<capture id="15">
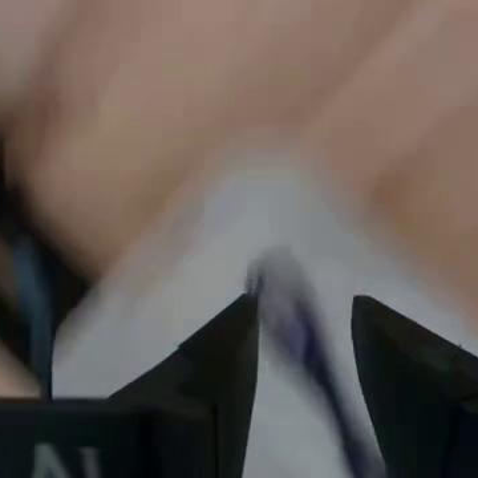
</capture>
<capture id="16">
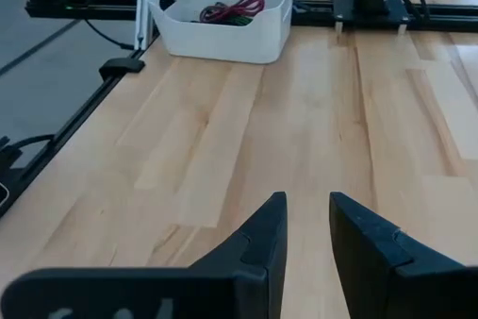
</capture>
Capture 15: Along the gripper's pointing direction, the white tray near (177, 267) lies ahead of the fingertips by 0.13 m.
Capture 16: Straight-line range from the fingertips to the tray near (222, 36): 0.37 m.
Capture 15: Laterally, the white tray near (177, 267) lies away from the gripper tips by 0.06 m left.
